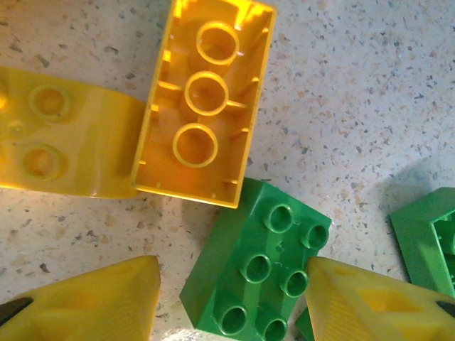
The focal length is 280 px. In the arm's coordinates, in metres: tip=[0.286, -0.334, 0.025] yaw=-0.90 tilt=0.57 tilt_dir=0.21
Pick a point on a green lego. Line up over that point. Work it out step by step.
Green lego: at (256, 273)
Where the gripper would land: (231, 271)
Error right in the picture: about 0.005 m
Error up in the picture: about 0.003 m
Picture right, in the arm's axes = (cos(yaw), sin(yaw)) = (cos(-0.90), sin(-0.90)) = (0.622, -0.783)
Picture up, in the arm's axes = (-sin(yaw), cos(yaw)) = (0.783, 0.622)
Move = error right * picture right + error up * picture up = 0.005 * (0.622, -0.783) + 0.003 * (0.783, 0.622) = (0.005, -0.002) m
Goal = tip + move = (0.286, -0.334) + (0.005, -0.002) = (0.291, -0.336) m
Length of the move = sqrt(0.005^2 + (-0.002)^2) = 0.005 m
Already lined up (within 0.02 m)? 0.005 < 0.02, so yes
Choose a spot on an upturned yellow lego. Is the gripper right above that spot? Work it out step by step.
Upturned yellow lego: at (202, 107)
Where the gripper would land: (231, 271)
Error right in the picture: about -0.010 m
Error up in the picture: about 0.054 m
Picture right, in the arm's axes = (cos(yaw), sin(yaw)) = (cos(-0.90), sin(-0.90)) = (0.622, -0.783)
Picture up, in the arm's axes = (-sin(yaw), cos(yaw)) = (0.783, 0.622)
Move = error right * picture right + error up * picture up = -0.010 * (0.622, -0.783) + 0.054 * (0.783, 0.622) = (0.036, 0.041) m
Goal = tip + move = (0.286, -0.334) + (0.036, 0.041) = (0.322, -0.293) m
Length of the move = sqrt(0.036^2 + 0.041^2) = 0.055 m
Lined up (within 0.02 m)? 0.055 >= 0.02, so no
